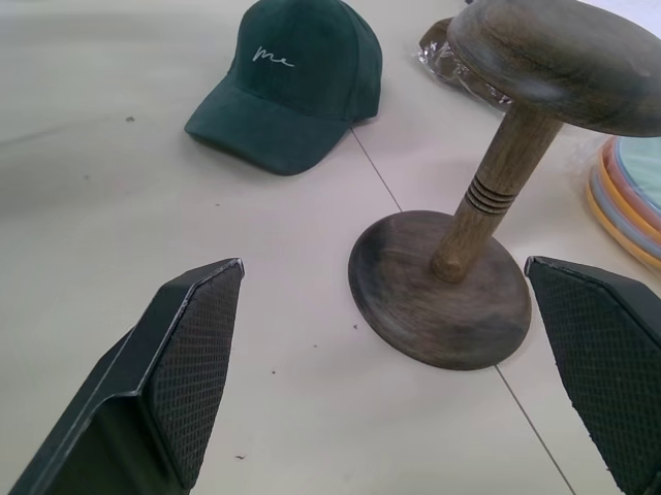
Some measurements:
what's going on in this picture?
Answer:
a gripper with two black textured fingers is held over a pale surface with a wooden stand, a green baseball cap, something in clear plastic and some colorful round items at the right edge.
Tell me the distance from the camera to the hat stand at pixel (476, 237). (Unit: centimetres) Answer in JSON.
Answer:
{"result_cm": 29.1}
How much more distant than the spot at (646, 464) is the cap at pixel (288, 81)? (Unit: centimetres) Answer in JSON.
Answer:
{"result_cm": 35.5}
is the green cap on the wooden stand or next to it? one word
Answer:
next
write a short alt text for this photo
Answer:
a green cap and a dark wooden stand sit on a pale surface between two black gripper fingers.
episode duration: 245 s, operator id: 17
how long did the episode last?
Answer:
the episode lasted 245 seconds.
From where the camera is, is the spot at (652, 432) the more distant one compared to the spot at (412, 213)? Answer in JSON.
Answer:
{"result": false}
